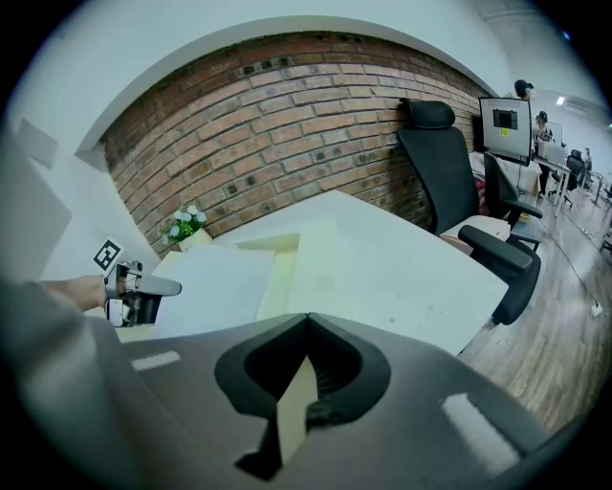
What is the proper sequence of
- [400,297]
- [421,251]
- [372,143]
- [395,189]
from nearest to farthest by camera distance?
[400,297] → [421,251] → [372,143] → [395,189]

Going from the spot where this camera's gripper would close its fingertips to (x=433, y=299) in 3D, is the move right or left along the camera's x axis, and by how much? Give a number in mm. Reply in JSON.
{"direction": "right", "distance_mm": 156}

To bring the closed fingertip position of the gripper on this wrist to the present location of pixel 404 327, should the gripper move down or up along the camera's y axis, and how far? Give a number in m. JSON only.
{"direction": "down", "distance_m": 0.039}

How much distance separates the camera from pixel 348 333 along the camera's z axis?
0.243ft

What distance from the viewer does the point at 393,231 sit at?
25.8cm

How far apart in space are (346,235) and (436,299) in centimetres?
19.8

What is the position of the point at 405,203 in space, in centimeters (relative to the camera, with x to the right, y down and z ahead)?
(56.9, -22.9, 73.9)

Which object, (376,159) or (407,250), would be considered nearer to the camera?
(407,250)

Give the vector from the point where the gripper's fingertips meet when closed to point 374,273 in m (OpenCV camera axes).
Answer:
(0.103, -0.007, 0.092)

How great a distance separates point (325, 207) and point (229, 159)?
0.392 m

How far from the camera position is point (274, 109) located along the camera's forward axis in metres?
0.402

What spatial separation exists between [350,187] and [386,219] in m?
0.374

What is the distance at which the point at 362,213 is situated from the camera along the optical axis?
1.153ft

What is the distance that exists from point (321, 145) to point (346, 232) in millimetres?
408

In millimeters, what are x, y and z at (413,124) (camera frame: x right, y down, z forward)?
(457, -514, 440)

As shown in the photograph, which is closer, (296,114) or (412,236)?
(412,236)

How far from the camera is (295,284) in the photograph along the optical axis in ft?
0.498

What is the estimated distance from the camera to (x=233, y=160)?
0.452m

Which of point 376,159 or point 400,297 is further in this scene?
point 376,159

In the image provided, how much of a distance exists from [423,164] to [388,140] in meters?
0.204

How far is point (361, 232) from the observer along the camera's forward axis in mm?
291

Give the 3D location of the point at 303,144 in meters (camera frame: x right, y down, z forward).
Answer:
(-0.021, -0.372, 0.489)

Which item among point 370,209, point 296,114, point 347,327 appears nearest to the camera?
point 347,327

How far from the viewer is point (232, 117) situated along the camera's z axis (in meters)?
0.378

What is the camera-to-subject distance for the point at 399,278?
0.177 metres

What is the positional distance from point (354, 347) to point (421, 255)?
20.3 cm

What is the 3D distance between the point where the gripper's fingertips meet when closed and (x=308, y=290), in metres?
0.037
